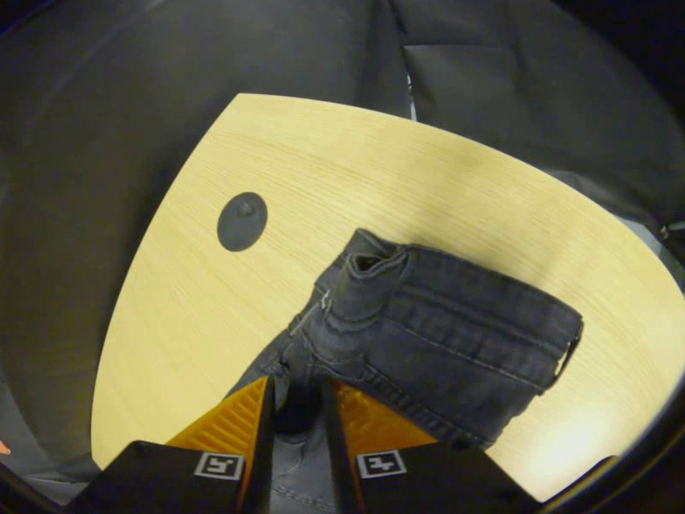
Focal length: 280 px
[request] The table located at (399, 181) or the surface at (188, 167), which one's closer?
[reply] table located at (399, 181)
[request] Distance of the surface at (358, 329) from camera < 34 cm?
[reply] yep
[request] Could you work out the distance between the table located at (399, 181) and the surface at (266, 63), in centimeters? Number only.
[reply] 27.1
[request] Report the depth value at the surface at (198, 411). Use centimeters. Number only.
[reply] 20.2
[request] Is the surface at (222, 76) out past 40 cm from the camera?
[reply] nope
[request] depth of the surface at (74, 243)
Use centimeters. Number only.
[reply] 20.2
